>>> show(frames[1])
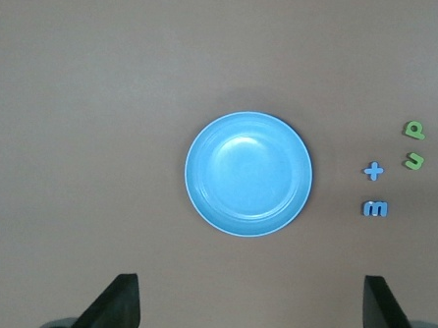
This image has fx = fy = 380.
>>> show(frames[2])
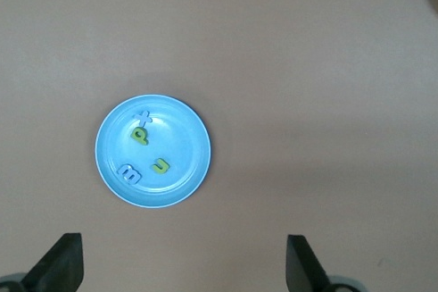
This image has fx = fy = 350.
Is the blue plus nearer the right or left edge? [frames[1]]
right
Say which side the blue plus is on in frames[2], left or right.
left
